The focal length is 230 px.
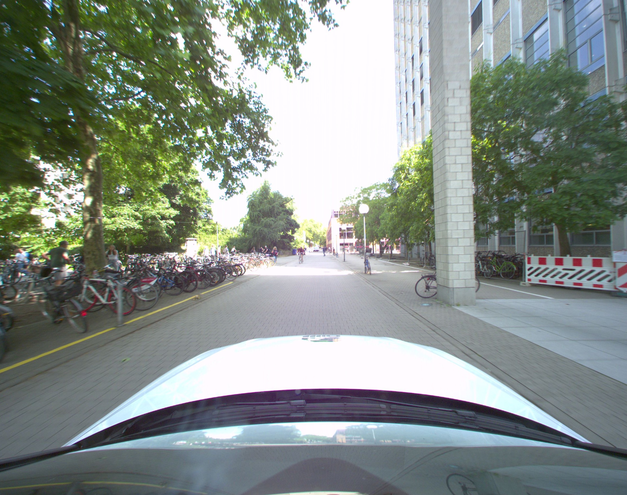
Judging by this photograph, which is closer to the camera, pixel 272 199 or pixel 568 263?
pixel 568 263

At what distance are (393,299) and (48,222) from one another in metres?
14.7

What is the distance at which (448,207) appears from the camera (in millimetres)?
5797

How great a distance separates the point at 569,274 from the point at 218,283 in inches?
517

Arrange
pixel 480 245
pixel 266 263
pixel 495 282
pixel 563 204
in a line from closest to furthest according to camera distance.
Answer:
pixel 563 204 < pixel 495 282 < pixel 266 263 < pixel 480 245

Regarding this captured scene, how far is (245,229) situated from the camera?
36595 millimetres

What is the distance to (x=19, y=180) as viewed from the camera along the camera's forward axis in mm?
3020

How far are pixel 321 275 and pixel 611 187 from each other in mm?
10915

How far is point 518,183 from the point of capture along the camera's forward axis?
26.3 feet

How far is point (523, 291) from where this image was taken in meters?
7.43

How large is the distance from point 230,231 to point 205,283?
39403 mm

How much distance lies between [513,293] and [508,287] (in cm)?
129

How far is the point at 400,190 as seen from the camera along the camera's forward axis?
13.4m

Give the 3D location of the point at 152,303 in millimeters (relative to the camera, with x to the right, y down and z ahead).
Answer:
(-4623, 1594, 6558)

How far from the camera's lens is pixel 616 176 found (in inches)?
233

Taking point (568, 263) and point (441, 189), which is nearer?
point (441, 189)

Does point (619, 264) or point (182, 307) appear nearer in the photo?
point (182, 307)

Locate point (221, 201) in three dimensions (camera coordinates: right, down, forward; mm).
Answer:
(-3999, -1830, 9784)

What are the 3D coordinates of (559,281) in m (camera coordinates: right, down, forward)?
(7.94, 1.17, 7.73)

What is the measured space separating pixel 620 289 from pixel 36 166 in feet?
47.6

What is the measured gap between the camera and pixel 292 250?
171 ft

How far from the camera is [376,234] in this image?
95.0 feet

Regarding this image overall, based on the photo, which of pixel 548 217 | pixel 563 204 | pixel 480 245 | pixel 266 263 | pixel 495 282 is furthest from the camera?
pixel 480 245
